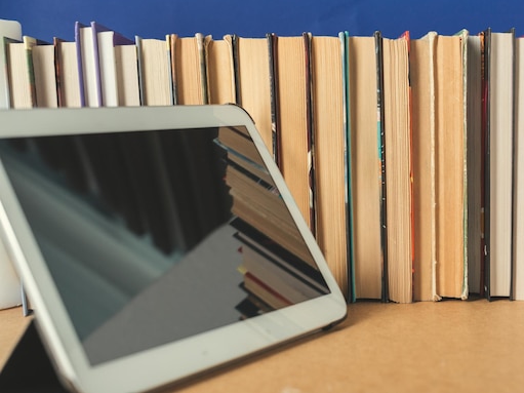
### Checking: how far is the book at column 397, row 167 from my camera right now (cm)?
61.3 centimeters

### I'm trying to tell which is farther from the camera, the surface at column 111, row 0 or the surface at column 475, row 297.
the surface at column 111, row 0

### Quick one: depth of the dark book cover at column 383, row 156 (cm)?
61.1 centimeters

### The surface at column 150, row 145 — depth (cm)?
54.3 centimeters

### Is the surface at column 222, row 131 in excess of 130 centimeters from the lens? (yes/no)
no

